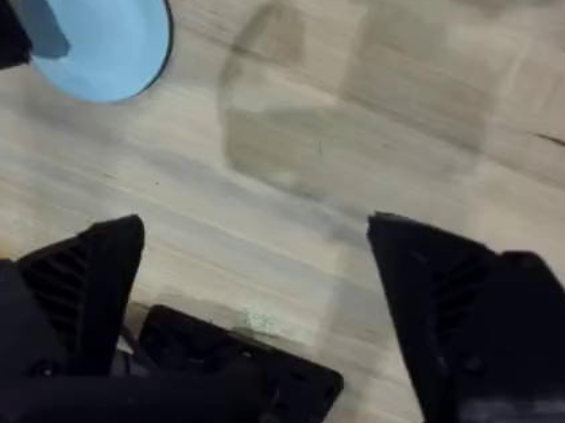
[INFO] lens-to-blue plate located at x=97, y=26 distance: 36.1 cm.
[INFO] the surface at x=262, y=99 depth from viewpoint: 38.5 cm.
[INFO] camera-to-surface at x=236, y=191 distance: 41.8 cm.
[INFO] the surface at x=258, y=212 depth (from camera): 42.4 cm.
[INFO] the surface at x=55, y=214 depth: 43.3 cm.
